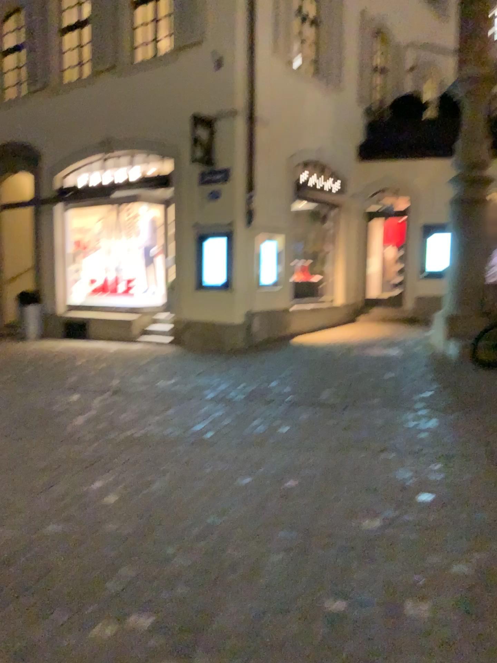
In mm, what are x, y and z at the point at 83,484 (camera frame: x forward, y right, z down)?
(3475, -1039, 1010)

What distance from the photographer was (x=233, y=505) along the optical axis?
3.14 meters

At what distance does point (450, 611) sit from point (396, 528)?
2.31 ft

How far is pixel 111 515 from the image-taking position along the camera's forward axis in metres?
3.00

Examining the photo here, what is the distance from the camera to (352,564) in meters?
2.47

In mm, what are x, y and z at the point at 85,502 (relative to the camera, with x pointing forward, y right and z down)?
(3178, -935, 1028)

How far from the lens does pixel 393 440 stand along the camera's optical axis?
4.42 m

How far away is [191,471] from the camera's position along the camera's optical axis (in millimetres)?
3734

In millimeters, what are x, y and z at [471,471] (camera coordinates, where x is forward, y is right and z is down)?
(3666, 1489, 979)

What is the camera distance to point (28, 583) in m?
2.34

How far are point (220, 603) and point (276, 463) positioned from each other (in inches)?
69.2

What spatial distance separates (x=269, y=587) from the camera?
2.29m

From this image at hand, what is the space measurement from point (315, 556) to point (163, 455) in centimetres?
182

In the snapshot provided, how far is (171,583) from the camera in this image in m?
2.32

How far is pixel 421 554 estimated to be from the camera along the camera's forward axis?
101 inches
